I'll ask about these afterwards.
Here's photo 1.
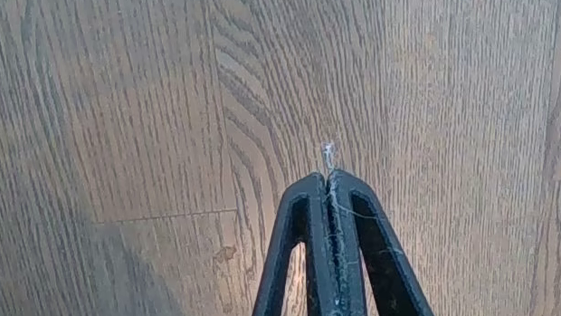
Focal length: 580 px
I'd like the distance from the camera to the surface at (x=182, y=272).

Its depth is about 49.7 centimeters.

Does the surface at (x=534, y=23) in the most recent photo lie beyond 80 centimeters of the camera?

No

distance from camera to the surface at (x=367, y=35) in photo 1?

I'd say 43.4 centimeters.

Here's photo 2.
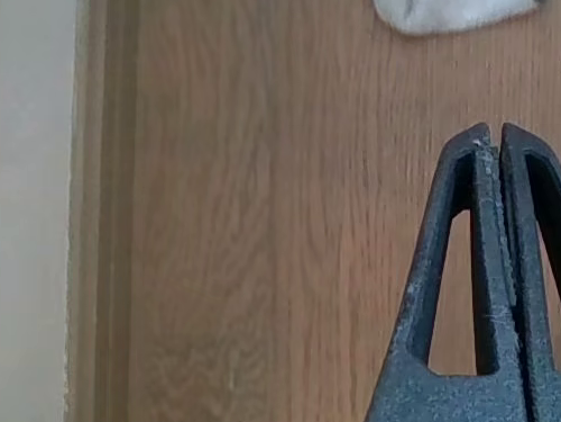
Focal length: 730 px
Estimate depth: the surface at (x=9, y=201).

Looks like 50.6 centimeters.

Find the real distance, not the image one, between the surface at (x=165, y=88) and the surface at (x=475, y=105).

Straight line: 26.2 centimeters.

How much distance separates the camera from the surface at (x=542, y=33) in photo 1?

It's about 43.2 centimeters away.

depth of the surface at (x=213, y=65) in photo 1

Roughly 44.3 centimeters.

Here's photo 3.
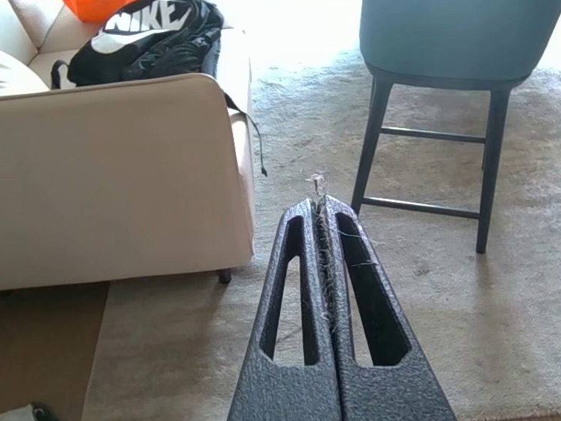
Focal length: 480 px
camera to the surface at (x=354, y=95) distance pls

192.0 centimeters, roughly.

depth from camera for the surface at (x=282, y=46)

Around 224.1 centimeters.

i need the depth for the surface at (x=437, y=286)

127.7 centimeters or so.

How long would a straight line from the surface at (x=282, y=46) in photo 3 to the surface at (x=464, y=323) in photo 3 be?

That's roughly 154.0 centimeters.

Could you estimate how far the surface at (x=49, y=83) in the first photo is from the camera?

44.9 centimeters.

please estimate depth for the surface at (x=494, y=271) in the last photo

Around 129.7 centimeters.

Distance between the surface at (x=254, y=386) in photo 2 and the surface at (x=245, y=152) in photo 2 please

approx 19.7 centimeters

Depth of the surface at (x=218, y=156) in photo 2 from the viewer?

Estimated at 64.2 centimeters.

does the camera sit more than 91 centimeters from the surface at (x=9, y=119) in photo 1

No

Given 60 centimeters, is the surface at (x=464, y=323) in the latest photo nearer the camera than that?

No

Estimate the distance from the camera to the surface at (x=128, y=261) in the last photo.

115.7 centimeters or so.

